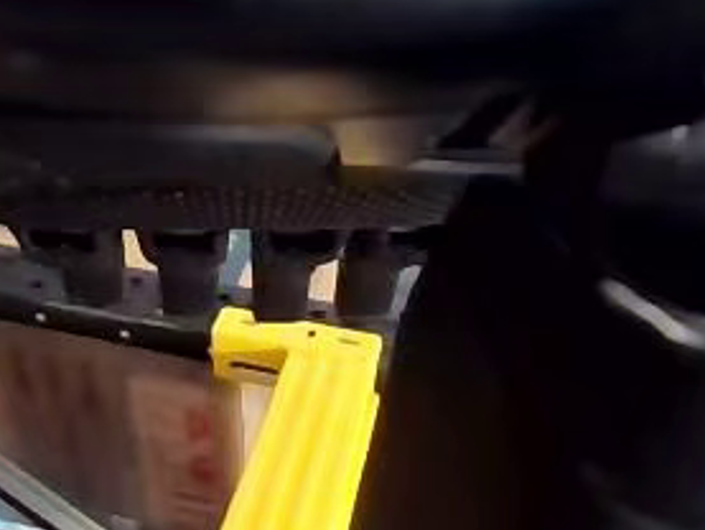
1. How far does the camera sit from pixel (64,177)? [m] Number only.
0.064
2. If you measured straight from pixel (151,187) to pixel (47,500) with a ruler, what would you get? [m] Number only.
0.522
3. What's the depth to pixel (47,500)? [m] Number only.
0.514
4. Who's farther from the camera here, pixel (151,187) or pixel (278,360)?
pixel (278,360)
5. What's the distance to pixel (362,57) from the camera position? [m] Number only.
0.052
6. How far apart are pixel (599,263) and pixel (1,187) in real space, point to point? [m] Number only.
0.050
